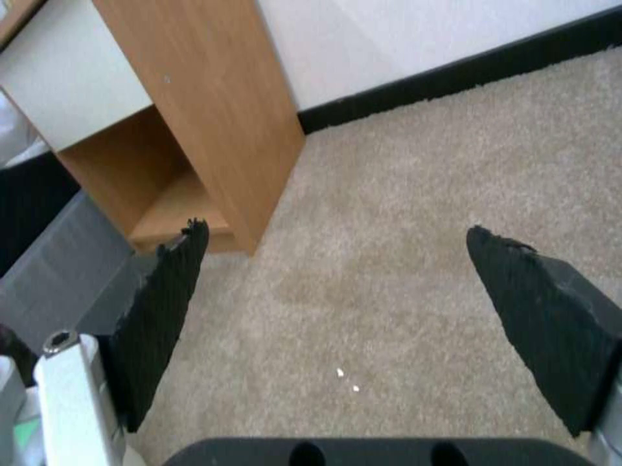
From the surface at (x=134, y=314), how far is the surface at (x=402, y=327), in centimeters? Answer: 37.5 centimeters.
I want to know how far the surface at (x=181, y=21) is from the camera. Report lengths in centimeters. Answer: 52.5 centimeters.
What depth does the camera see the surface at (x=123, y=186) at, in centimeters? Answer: 80.8 centimeters.
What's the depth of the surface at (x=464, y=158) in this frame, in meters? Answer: 0.528 meters.
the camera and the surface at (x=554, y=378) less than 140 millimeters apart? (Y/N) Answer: Y.
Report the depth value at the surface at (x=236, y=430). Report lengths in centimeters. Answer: 43.5 centimeters.
